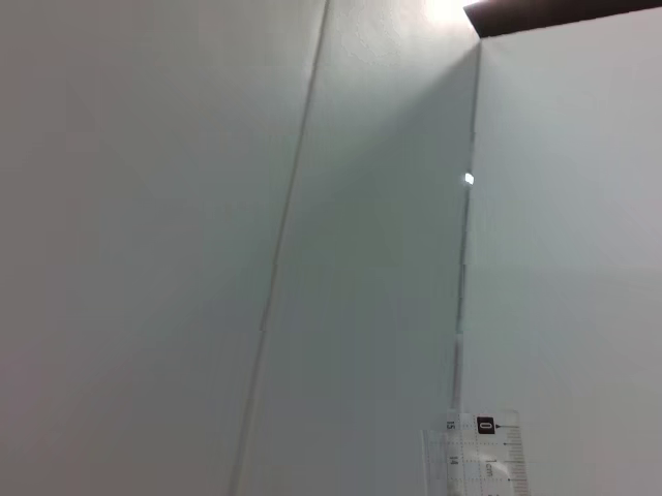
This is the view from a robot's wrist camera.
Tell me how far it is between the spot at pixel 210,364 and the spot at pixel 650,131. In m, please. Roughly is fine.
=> Roughly 0.71 meters in a straight line.
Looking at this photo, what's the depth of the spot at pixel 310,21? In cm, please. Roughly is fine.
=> 63 centimeters from the camera.
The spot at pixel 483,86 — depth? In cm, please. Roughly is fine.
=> 102 centimeters or so.
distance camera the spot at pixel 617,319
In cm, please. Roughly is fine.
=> I'd say 80 centimeters.
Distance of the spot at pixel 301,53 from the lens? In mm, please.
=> It's 617 millimeters away.
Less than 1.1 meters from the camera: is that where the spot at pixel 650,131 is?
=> Yes
